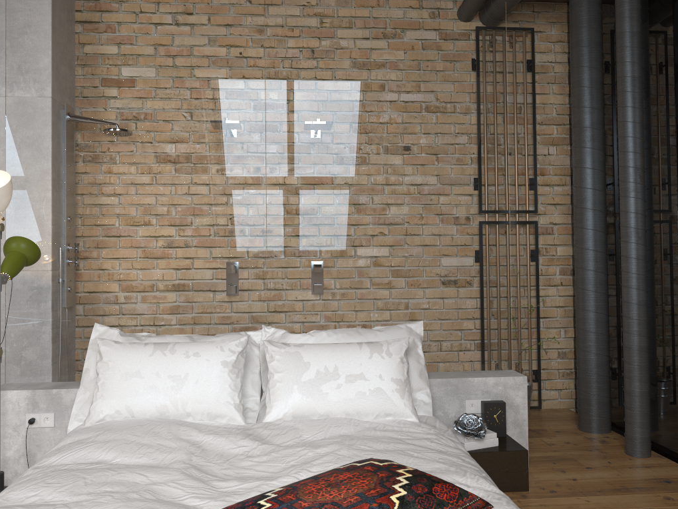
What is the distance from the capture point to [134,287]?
325 centimetres

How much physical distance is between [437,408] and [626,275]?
1349mm

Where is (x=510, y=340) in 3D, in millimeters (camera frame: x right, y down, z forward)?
(996, 500, 3421)

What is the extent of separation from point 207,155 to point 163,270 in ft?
2.24

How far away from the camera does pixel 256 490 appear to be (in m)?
1.90

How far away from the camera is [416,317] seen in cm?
338

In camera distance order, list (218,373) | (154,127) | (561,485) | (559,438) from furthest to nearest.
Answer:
(559,438) > (154,127) > (561,485) > (218,373)

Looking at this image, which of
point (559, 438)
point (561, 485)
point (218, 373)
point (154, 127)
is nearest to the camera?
point (218, 373)

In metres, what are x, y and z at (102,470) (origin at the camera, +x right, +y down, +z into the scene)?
(-0.81, 0.74, 2.02)

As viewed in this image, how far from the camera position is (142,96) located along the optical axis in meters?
3.28

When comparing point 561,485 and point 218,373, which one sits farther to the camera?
point 561,485

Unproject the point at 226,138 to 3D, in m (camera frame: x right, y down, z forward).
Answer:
(-0.63, -0.65, 3.32)

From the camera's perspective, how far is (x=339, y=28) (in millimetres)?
3383

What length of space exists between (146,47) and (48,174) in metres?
0.89

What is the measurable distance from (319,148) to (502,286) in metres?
1.32

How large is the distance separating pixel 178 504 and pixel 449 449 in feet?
3.56

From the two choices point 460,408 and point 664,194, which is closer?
point 460,408

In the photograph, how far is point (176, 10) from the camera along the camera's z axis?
10.9 ft

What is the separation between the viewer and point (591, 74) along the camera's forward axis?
388 cm

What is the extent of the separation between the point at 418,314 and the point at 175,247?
142 cm

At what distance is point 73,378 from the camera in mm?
3215

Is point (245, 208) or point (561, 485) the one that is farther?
point (245, 208)

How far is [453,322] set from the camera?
3.40 m
